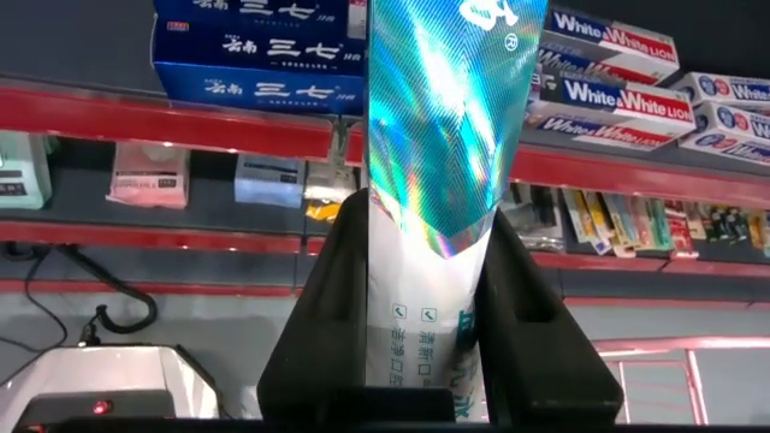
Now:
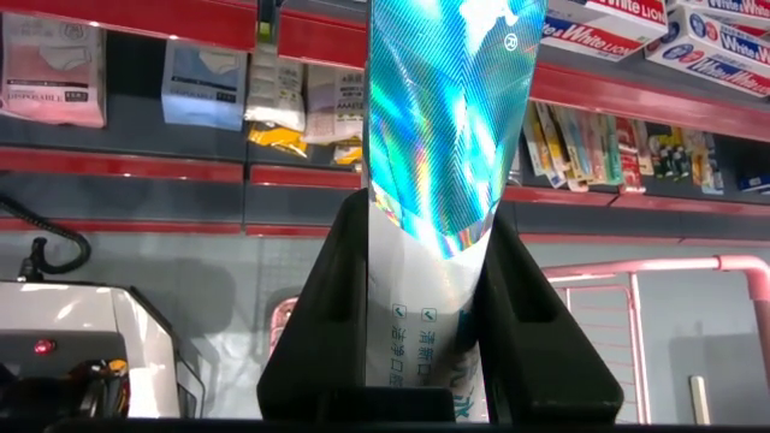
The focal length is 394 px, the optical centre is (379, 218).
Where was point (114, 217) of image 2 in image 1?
[181, 281]
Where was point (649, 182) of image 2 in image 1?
[701, 246]
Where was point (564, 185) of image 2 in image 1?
[610, 252]
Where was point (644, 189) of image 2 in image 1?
[697, 254]
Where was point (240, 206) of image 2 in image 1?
[292, 272]
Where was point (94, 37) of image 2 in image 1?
hidden
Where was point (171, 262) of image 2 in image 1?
[227, 324]
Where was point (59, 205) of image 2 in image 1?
[135, 270]
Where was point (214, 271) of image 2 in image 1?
[266, 333]
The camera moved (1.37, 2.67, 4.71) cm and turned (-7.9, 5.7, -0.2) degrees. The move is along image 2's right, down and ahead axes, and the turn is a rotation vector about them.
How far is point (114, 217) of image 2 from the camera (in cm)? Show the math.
In image 1: (181, 281)
Lens distortion: small
Corrected for the turn = (181, 281) rotated by (7.9, -5.7, 0.2) degrees = (132, 227)
Disparity in x = 132 - 114 = 18 px
Pixels from centre = 132 - 379 = -247 px
Depth = (focal length * move right - pixels from centre * move ahead) / disparity = (394 * 1.37 - (-247) * 4.71) / 18 = (539.78 - (-1163.37)) / 18 = 1703.15 / 18 = 94.6 cm
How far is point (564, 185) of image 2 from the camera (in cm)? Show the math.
In image 1: (610, 252)
Lens distortion: small
Corrected for the turn = (610, 252) rotated by (7.9, -5.7, 0.2) degrees = (560, 198)
Disparity in y = 198 - 185 = 13 px
Pixels from centre = 198 - 218 = -20 px
Depth = (focal length * move down - pixels from centre * move ahead) / disparity = (394 * 2.67 - (-20) * 4.71) / 13 = (1051.98 - (-94.2)) / 13 = 1146.18 / 13 = 88.2 cm
